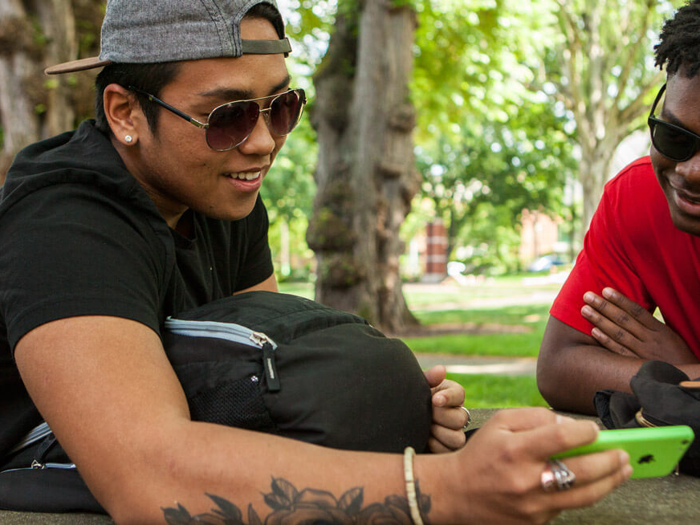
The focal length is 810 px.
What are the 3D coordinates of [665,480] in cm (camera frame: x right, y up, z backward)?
(75, -52, -192)

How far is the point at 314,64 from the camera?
15.4 m

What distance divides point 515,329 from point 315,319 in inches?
473

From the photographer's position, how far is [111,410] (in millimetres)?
1429

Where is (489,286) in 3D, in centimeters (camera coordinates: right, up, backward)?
(652, -111, -3787)

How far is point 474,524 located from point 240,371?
528 millimetres

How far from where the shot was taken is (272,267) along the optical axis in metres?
2.95

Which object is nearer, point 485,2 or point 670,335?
point 670,335

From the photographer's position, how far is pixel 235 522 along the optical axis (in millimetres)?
1398

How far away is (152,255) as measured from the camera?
5.78 feet

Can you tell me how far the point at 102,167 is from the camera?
5.92 feet

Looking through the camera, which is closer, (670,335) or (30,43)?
(670,335)

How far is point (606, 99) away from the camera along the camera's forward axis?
2186cm

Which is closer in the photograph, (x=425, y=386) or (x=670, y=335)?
(x=425, y=386)

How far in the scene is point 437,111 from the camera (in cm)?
1571

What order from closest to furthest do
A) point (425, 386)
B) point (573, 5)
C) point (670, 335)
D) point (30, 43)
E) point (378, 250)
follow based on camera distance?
point (425, 386) < point (670, 335) < point (30, 43) < point (378, 250) < point (573, 5)

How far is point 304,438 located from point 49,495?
0.61 meters

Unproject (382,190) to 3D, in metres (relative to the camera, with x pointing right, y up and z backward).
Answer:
(0.47, 1.03, -11.67)

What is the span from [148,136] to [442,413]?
3.26 feet

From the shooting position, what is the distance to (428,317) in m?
16.4

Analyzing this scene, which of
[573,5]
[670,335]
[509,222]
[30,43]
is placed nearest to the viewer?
[670,335]

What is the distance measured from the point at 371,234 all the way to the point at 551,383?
29.1 ft

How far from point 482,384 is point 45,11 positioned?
5.50 meters
